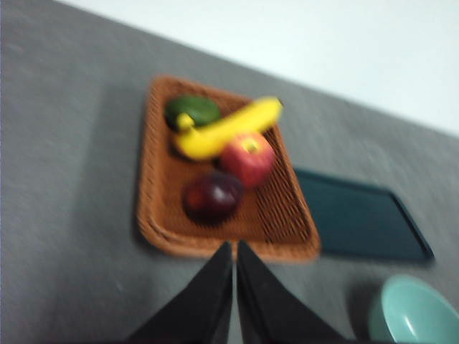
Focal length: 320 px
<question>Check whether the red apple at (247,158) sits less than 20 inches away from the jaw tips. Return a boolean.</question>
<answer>true</answer>
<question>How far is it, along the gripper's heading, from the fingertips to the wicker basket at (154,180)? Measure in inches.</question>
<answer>7.6 inches</answer>
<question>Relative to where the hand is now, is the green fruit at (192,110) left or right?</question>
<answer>left</answer>
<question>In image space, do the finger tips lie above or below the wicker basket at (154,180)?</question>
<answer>below</answer>
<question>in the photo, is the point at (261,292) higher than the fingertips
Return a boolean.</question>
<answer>false</answer>
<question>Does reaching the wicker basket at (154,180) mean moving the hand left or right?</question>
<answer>left</answer>
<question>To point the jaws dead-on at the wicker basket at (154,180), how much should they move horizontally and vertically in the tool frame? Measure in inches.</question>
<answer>left 3.2 inches and down 1.9 inches</answer>
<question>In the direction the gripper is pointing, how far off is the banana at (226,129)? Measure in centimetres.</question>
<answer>33.0 centimetres</answer>
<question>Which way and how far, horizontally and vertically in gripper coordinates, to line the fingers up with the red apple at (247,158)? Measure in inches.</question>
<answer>right 0.6 inches and down 2.0 inches</answer>
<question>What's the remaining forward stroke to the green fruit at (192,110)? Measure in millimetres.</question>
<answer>341 millimetres</answer>
